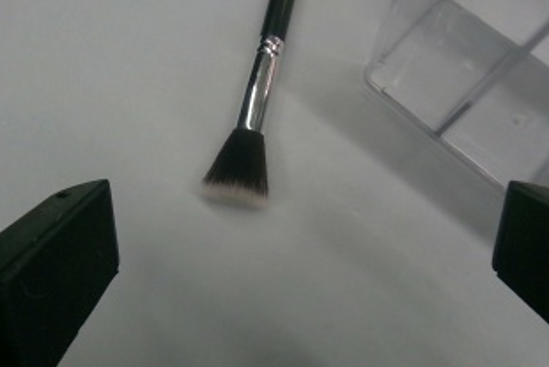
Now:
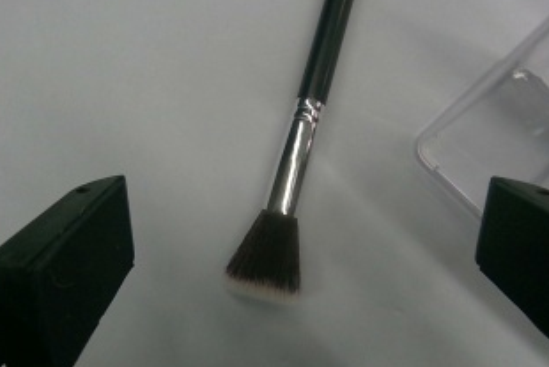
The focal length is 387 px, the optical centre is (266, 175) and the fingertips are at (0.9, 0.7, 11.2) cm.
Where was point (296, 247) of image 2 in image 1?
[263, 157]
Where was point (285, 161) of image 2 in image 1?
[250, 87]
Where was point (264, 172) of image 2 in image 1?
[234, 103]
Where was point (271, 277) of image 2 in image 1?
[241, 178]
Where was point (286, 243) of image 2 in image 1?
[253, 153]
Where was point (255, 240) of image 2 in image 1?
[227, 152]
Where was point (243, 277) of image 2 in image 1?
[216, 180]
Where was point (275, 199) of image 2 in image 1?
[243, 118]
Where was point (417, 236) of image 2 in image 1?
[369, 147]
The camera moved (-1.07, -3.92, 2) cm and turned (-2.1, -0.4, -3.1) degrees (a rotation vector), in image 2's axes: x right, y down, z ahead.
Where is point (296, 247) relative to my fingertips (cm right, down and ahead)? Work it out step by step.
In image 1: (263, 157)
Lens distortion: small
With the camera's turn undone = (263, 157) rotated by (2.1, 0.4, 3.1) degrees = (267, 143)
Shift in y = 143 − 247 = -104 px
Pixels from centre = 143 − 175 = -32 px
Depth = (focal length × move down − pixels from centre × move ahead) / shift = (387 × (-3.92) − (-32) × 2) / (-104) = (-1517.04 − (-64)) / (-104) = -1453.04 / (-104) = 14.0 cm
Right of the camera = (x − centre x) × depth / focal length = (296 − 266) × 14.0 / 387 = 1.1 cm
Down from the camera = (y − centre y) × depth / focal length = (247 − 175) × 14.0 / 387 = 2.6 cm
From the fingertips = (right, down, depth) − fingertips = (1.1, 2.6, 14.0) − (0.9, 0.7, 11.2) = (0.2, 1.9, 2.8) cm
Between the fingers? no
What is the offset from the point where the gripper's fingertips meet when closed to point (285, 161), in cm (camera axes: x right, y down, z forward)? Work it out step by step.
In image 1: (250, 87)
Lens distortion: small
With the camera's turn undone = (250, 87) rotated by (2.1, 0.4, 3.1) degrees = (258, 71)
Shift in y = 71 − 161 = -90 px
Pixels from centre = 71 − 175 = -104 px
Depth = (focal length × move down − pixels from centre × move ahead) / shift = (387 × (-3.92) − (-104) × 2) / (-90) = (-1517.04 − (-208)) / (-90) = -1309.04 / (-90) = 14.5 cm
Right of the camera = (x − centre x) × depth / focal length = (285 − 266) × 14.5 / 387 = 0.7 cm
Down from the camera = (y − centre y) × depth / focal length = (161 − 175) × 14.5 / 387 = -0.5 cm
From the fingertips = (right, down, depth) − fingertips = (0.7, -0.5, 14.5) − (0.9, 0.7, 11.2) = (-0.2, -1.2, 3.3) cm
Between the fingers? no
